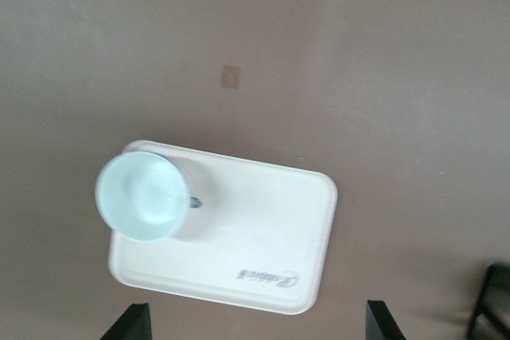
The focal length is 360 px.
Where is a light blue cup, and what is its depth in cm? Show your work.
Position in the image: (142, 190)
Endpoints: (96, 196), (190, 196)
Span in the image = 190 - 96 = 94 px
Actual span ≈ 12.1 cm
Distance = focal length * actual span / span in the image = 360 * 12.1 / 94 = 46.3 cm
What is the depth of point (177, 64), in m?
0.493
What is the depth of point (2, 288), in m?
0.546
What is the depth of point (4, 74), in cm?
49.7
